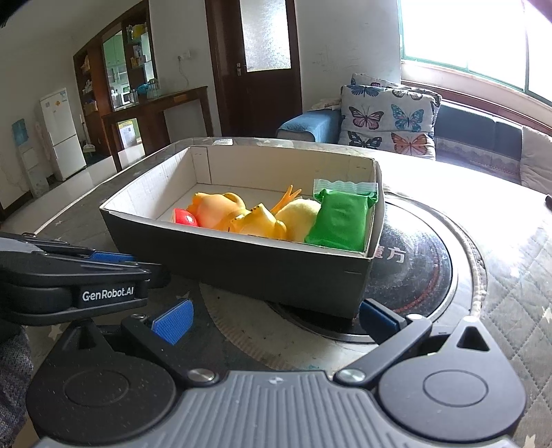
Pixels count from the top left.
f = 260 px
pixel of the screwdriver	not in frame
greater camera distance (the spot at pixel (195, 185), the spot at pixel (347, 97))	the spot at pixel (347, 97)
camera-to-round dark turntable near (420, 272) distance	234 mm
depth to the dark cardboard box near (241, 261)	195 mm
